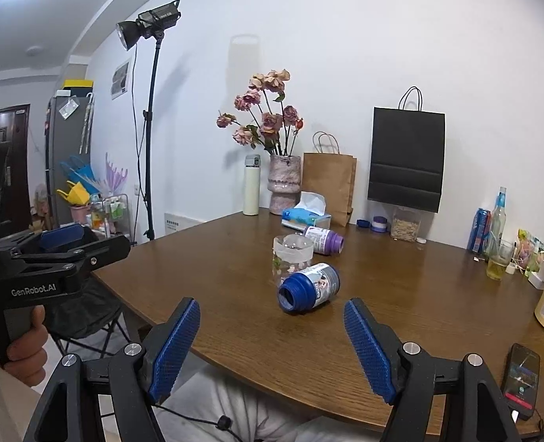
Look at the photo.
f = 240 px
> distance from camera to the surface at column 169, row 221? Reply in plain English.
Roughly 152.4 centimeters from the viewpoint.
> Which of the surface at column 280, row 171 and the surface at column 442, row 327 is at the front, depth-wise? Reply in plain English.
Closer: the surface at column 442, row 327
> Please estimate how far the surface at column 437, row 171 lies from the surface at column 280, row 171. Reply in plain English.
approx 57.1 centimeters
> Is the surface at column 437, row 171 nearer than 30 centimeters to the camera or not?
No
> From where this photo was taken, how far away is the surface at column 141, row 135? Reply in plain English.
Depth: 152.3 centimeters.
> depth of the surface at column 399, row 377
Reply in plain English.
I'd say 6.2 centimeters.
